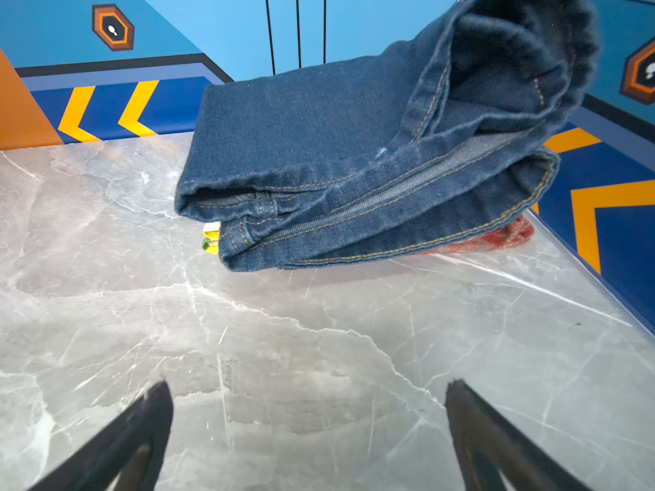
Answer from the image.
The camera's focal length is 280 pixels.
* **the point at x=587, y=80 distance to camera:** 5.3 in
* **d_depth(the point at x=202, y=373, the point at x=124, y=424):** 3.9 in
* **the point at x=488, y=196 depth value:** 6.6 in
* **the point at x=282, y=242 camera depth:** 5.8 in
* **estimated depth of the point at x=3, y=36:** 11.3 in
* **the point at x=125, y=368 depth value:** 6.7 in
